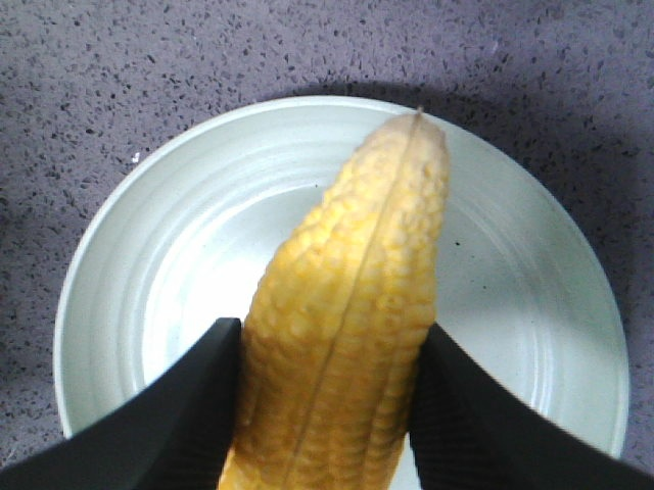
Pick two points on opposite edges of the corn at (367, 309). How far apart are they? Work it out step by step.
Actual size ≈ 3.7 cm
Edge pixels: (257, 291), (433, 320)
Apparent size = √((433 − 257)² + (320 − 291)²) = 178 px
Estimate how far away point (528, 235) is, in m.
0.166
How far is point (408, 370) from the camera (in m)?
0.093
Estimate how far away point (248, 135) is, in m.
0.173
